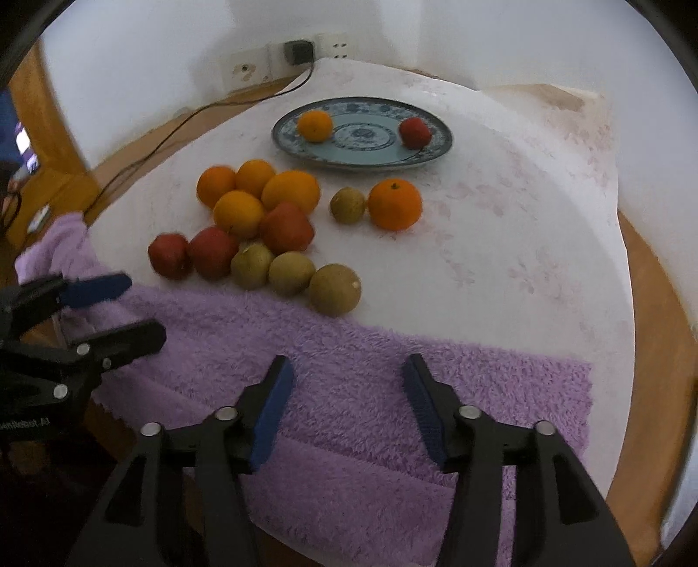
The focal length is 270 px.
the depth at the purple towel at (393,393)?
About 115 mm.
Is the gap between the camera and the blue-patterned plate at (439,146) smaller than 530 mm?
Yes.
hey which is further back, the surface at (350,435) or the surface at (533,315)
The surface at (533,315).
How far from the surface at (226,263) is the blue-patterned plate at (439,146)?
About 210 mm.
